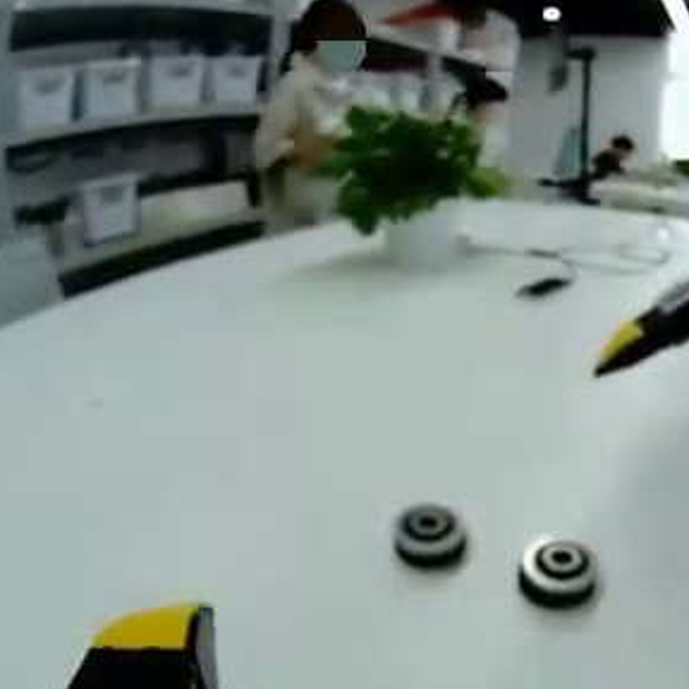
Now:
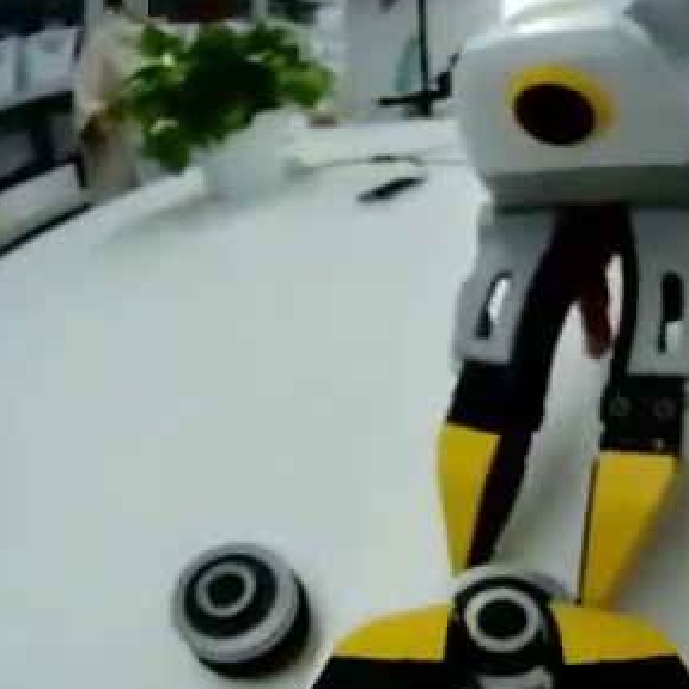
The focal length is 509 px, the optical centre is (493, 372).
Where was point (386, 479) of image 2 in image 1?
[517, 490]
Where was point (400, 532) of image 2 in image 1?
[521, 517]
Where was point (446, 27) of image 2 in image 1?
[608, 108]
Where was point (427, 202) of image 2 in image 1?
[572, 301]
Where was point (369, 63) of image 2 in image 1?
[533, 140]
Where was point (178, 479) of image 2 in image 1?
[387, 468]
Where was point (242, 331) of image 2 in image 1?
[429, 384]
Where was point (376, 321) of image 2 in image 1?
[524, 397]
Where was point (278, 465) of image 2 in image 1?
[454, 472]
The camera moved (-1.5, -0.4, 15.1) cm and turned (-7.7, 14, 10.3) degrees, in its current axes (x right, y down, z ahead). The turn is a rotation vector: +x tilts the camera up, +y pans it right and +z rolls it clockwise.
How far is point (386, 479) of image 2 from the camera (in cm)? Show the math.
In image 1: (517, 490)
Lens distortion: small
With the camera's turn undone = (517, 490) rotated by (7.7, -14, -10.3) degrees = (407, 426)
Shift in y = 426 - 479 = -53 px
Pixels from centre = 426 - 372 = 54 px
Depth = (focal length * move down - pixels from centre * move ahead) / shift = (509 * (-0.4) - 54 * 15.1) / (-53) = (-203.6 - 815.4) / (-53) = -1019 / (-53) = 19.2 cm
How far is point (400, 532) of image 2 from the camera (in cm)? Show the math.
In image 1: (521, 517)
Lens distortion: too large to triangulate
Depth: about 17.0 cm
